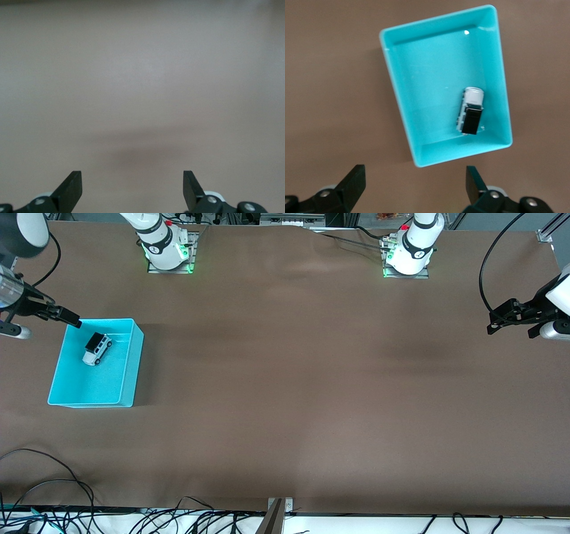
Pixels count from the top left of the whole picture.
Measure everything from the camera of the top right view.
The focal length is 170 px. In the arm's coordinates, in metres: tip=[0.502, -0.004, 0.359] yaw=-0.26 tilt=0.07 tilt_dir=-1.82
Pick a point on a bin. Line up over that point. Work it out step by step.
Bin: pixel (432, 84)
Spot straight below the gripper: (423, 106)
Offset right in the picture ≈ 0.026 m
Offset up in the picture ≈ 0.062 m
Picture right, in the arm's axes = (cos(yaw), sin(yaw)) = (cos(-0.26), sin(-0.26)) = (0.966, -0.257)
Picture up, in the arm's axes = (-sin(yaw), cos(yaw)) = (0.257, 0.966)
Move = offset right × picture right + offset up × picture up = 0.026 × (0.966, -0.257) + 0.062 × (0.257, 0.966) = (0.041, 0.053) m
New position = tip + move = (0.502, -0.004) + (0.041, 0.053) = (0.543, 0.049) m
Distance to move = √(0.041² + 0.053²) = 0.067 m
Already lined up (within 0.02 m)? 0.067 ≥ 0.02, so no
